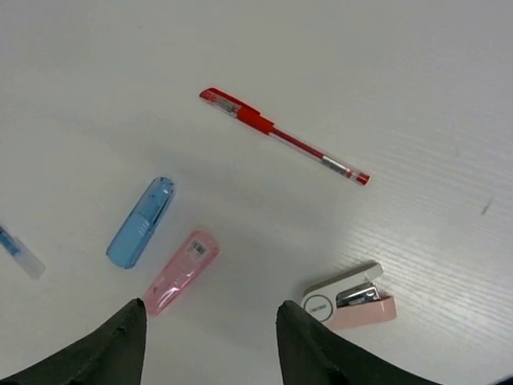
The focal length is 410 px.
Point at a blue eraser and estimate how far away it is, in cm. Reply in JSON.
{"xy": [126, 248], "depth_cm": 35.0}
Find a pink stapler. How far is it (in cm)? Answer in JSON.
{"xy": [348, 300], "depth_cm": 29.8}
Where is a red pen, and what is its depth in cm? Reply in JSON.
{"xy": [219, 99], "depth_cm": 33.3}
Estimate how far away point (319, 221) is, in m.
0.321
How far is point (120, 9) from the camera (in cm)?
35.4
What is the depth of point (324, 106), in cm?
31.7
